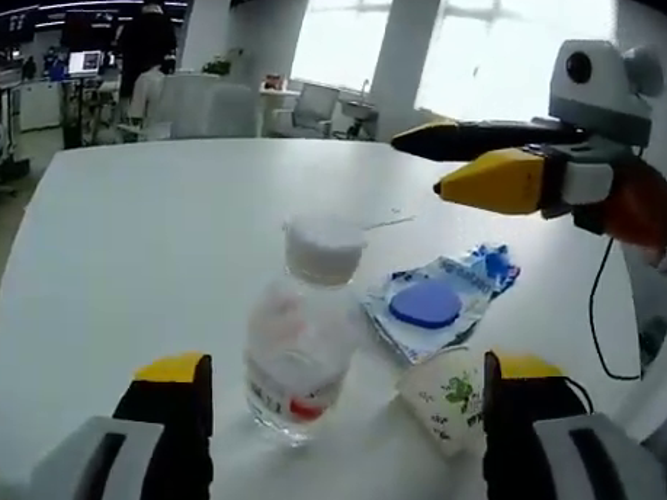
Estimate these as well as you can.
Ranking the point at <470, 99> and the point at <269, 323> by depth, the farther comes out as the point at <470, 99>.
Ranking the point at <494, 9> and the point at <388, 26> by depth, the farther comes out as the point at <388, 26>.
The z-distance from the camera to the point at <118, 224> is 0.380 m.
